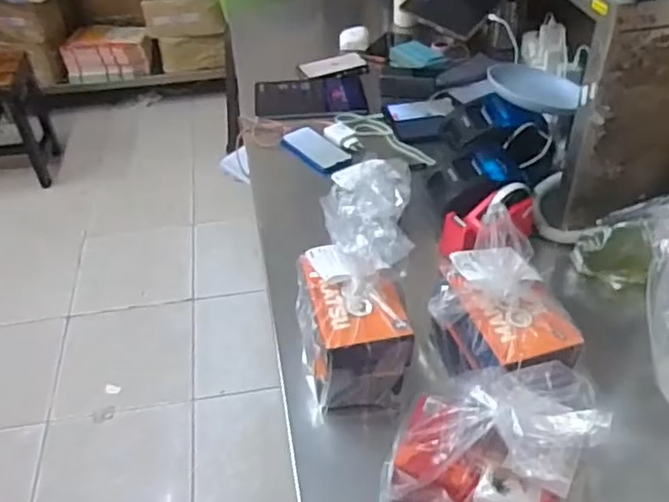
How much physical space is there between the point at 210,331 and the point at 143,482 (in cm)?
47.0

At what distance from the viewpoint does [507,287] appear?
772mm

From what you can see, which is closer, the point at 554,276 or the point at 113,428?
the point at 554,276

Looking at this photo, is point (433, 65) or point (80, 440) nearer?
point (433, 65)

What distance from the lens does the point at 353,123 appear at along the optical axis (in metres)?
1.342

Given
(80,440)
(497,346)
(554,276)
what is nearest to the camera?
(497,346)

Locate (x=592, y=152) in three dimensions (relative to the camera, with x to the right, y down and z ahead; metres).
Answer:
(0.383, -0.146, 0.948)

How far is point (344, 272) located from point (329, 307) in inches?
2.11

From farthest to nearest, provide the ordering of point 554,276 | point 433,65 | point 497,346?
point 433,65 → point 554,276 → point 497,346

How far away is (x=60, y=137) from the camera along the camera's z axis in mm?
2687

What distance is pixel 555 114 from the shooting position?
1.215 m

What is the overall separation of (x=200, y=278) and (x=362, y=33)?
94.5cm

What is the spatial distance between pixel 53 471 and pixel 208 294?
0.673m

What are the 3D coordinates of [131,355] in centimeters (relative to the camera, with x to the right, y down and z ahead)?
(-59.2, 30.5, 186.3)

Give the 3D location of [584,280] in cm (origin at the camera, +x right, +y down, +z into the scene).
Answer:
(39.1, 4.6, 99.7)

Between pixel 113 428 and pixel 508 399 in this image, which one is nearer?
pixel 508 399

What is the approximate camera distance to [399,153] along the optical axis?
4.138 feet

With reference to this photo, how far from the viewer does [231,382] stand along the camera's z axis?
1.813 meters

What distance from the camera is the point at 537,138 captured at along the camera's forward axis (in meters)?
1.174

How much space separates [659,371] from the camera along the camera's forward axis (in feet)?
2.549

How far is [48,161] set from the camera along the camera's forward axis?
260.6 cm

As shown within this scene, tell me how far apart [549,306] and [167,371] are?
1298 mm

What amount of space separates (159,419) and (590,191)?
1255 millimetres
